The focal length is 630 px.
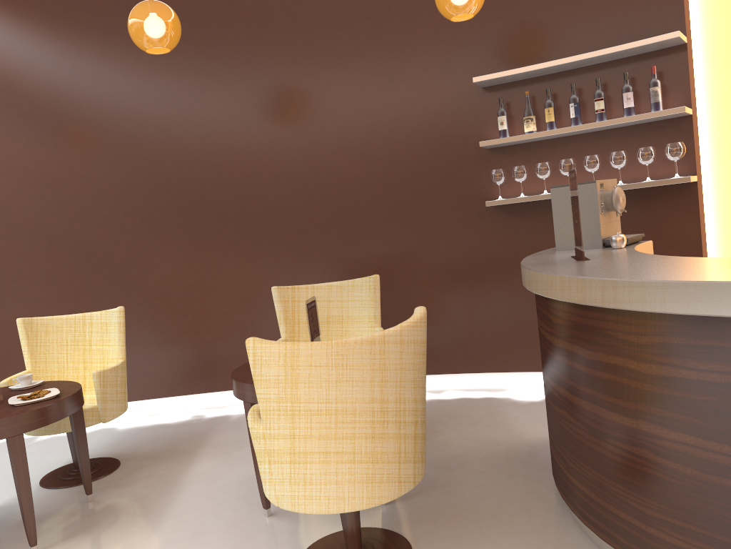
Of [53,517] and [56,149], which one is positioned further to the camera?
[56,149]

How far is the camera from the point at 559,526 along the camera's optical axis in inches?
106

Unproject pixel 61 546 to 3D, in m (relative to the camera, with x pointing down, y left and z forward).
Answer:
(1.31, 1.47, 3.06)

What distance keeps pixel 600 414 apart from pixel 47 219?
464 cm

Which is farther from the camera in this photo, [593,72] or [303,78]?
[303,78]

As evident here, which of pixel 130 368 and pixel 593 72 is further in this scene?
pixel 130 368

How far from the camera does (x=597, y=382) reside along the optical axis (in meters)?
2.27

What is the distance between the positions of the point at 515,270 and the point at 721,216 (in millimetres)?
1571

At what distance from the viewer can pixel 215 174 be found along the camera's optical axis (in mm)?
5165

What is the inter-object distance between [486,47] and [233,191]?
7.40ft

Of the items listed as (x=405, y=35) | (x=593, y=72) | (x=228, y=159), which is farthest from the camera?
(x=228, y=159)

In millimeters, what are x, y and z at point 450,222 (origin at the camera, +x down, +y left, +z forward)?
(-397, -655, 4858)

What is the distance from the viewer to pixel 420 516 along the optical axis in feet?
9.59

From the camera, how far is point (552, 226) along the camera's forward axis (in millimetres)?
4573

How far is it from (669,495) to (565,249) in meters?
1.54

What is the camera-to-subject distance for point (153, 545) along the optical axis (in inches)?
116

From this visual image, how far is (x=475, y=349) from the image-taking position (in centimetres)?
491

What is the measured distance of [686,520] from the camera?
198 cm

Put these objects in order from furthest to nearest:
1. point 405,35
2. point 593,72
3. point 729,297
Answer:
point 405,35, point 593,72, point 729,297

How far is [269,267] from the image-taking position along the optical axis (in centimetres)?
520

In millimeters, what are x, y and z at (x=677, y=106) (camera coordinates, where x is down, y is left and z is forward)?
(-1075, -2001, 4065)

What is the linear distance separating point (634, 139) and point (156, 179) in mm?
3641

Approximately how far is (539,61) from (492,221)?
117cm
